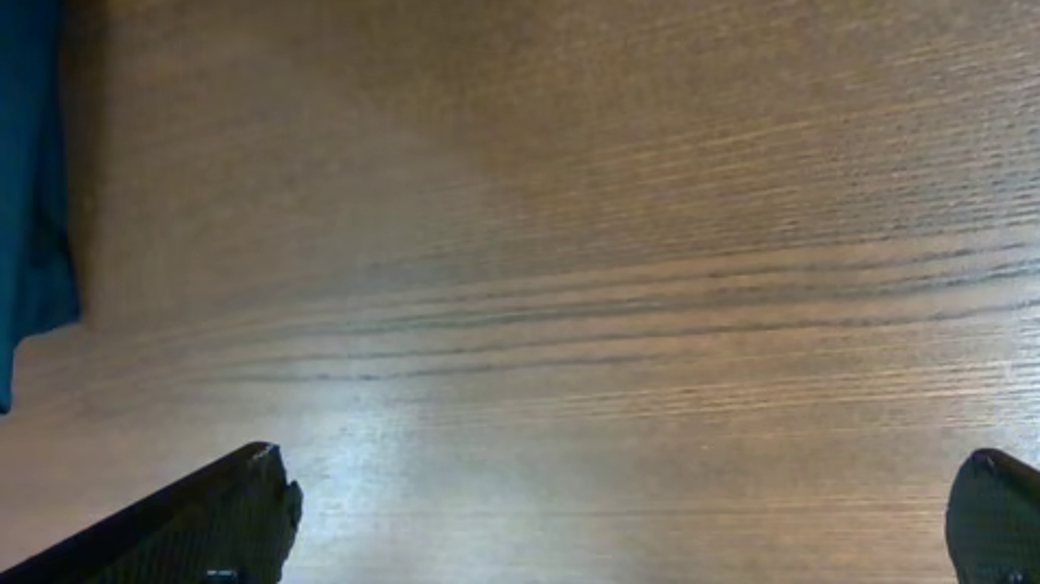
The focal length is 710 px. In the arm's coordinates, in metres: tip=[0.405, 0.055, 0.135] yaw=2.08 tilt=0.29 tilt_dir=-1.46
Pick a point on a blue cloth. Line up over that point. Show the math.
Blue cloth: at (3, 292)
Where the gripper would land: (745, 196)
Error right in the picture: about -0.300 m
Error up in the picture: about -0.057 m
Picture right, in the arm's axes = (cos(yaw), sin(yaw)) = (cos(2.08), sin(2.08)) = (-0.487, 0.873)
Picture up, in the arm's axes = (-sin(yaw), cos(yaw)) = (-0.873, -0.487)
Move = error right * picture right + error up * picture up = -0.300 * (-0.487, 0.873) + (-0.057) * (-0.873, -0.487) = (0.196, -0.234) m
Target = tip + move = (0.405, 0.055) + (0.196, -0.234) = (0.601, -0.179) m
Length of the move = sqrt(0.196^2 + (-0.234)^2) = 0.305 m
Already lined up (within 0.02 m)? 0.305 >= 0.02, so no
